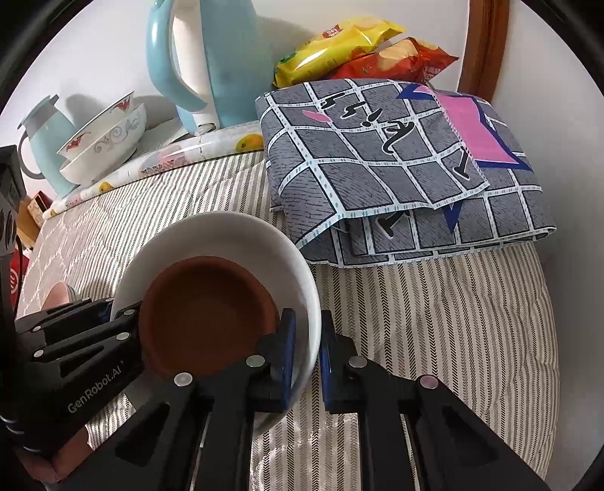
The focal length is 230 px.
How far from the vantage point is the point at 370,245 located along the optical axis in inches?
6.11

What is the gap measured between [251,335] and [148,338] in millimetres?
56

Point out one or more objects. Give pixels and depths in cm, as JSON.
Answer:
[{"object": "smaller brown bowl", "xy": [211, 302], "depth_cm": 11.6}, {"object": "white bowl", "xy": [211, 234], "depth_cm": 12.9}, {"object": "folded grey cloth", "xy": [396, 170], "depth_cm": 15.2}]

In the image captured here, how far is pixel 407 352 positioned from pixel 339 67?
313mm

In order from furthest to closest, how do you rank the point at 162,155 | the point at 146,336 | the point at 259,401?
the point at 162,155 → the point at 146,336 → the point at 259,401

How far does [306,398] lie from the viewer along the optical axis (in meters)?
0.12

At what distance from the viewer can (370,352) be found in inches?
5.32

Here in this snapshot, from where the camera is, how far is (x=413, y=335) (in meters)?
0.14

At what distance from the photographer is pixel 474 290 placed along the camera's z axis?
147 mm

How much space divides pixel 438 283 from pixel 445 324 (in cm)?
3.1

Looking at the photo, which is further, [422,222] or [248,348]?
[422,222]

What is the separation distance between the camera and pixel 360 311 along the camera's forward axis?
0.15 meters

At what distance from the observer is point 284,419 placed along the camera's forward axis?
0.392 feet

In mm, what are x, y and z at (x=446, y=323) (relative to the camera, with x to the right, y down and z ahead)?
(98, 46, 137)

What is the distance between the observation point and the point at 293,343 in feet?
0.31

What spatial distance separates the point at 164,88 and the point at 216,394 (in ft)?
0.80

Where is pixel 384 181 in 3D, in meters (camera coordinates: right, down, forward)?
(0.049, -0.048, 0.137)

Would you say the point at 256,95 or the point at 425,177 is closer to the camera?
the point at 425,177
